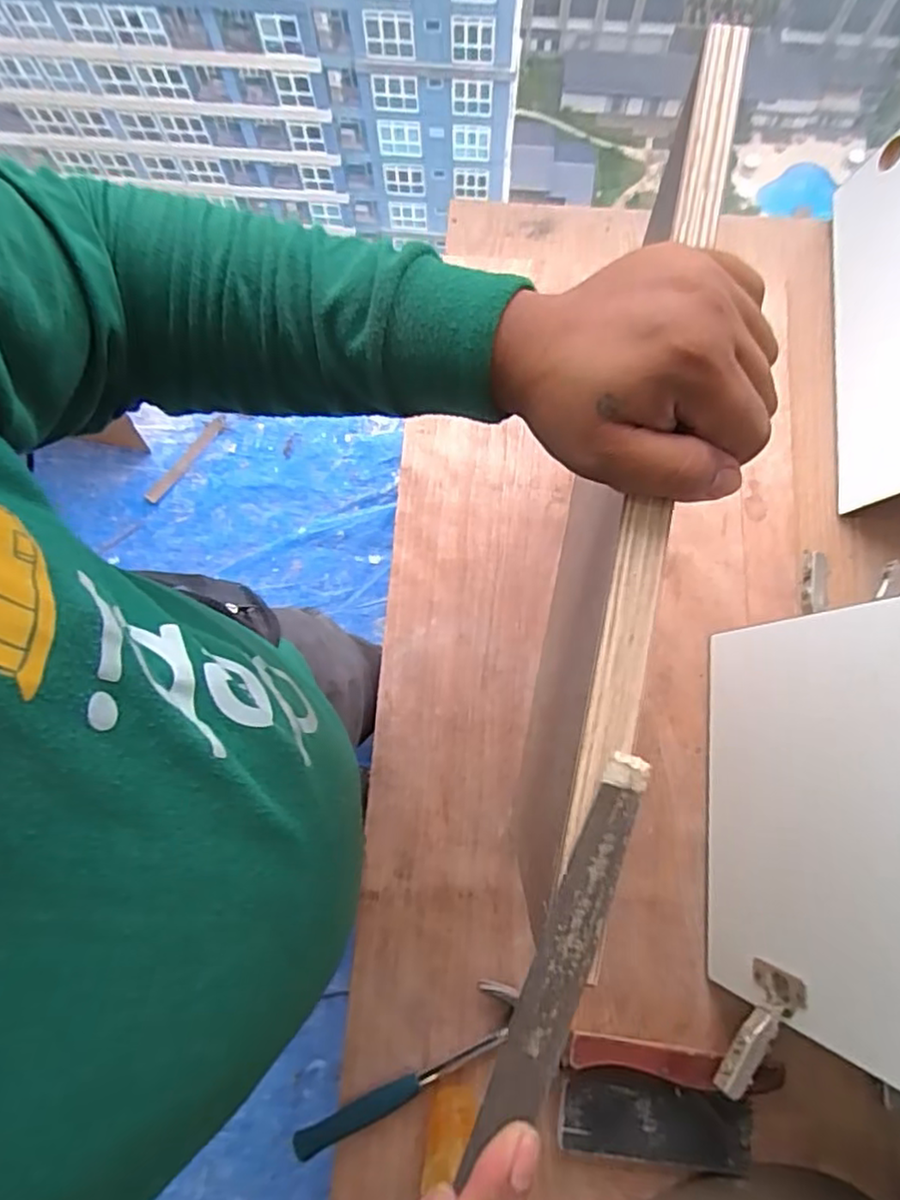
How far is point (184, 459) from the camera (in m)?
1.507
